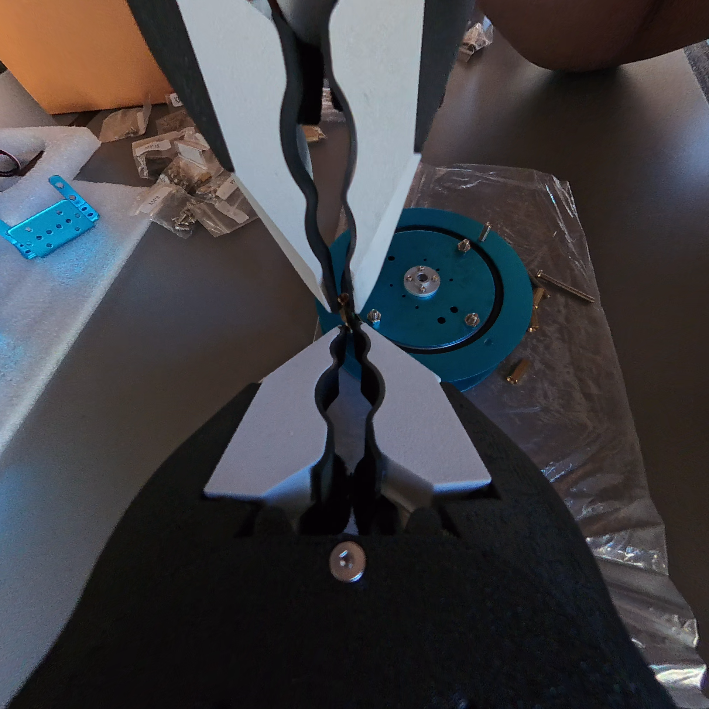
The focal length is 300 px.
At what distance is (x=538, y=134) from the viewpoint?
25.8cm

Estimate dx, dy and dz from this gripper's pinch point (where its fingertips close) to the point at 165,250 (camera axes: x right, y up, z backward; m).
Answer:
(-0.140, 0.063, -0.068)

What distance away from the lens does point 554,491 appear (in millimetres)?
65

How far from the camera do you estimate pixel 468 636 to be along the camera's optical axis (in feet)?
0.138

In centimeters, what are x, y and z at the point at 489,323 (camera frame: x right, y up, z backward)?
(7.1, 1.6, -15.7)

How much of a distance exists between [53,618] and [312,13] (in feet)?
0.830

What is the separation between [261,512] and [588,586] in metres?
0.060

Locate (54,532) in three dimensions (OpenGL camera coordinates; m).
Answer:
(-0.146, -0.087, -0.145)

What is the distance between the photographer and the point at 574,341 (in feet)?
0.576

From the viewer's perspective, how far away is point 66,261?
0.215 m

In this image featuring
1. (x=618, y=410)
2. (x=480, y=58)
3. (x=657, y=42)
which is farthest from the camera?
(x=480, y=58)

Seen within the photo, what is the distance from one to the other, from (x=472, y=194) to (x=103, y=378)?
0.284 m

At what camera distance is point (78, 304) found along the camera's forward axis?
199 mm

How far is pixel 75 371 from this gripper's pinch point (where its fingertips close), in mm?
175

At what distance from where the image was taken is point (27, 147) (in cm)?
26.7

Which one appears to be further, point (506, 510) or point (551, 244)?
point (551, 244)

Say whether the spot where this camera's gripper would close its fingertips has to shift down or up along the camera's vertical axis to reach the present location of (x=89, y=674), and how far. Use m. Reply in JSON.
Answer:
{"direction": "down", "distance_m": 0.056}

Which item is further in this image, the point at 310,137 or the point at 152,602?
the point at 310,137

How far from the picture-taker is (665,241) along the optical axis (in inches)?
8.02

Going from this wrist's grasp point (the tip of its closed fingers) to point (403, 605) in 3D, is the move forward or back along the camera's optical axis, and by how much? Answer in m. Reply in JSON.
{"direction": "back", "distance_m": 0.108}

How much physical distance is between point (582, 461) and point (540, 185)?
203 mm

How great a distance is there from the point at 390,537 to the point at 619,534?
0.485 ft

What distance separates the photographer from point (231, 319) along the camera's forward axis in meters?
0.193

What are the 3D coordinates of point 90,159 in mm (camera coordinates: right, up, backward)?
(-243, 180, -274)

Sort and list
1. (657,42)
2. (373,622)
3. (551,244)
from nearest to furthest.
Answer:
(373,622), (551,244), (657,42)

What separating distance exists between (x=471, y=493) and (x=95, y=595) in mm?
70

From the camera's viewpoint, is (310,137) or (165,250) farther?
(310,137)
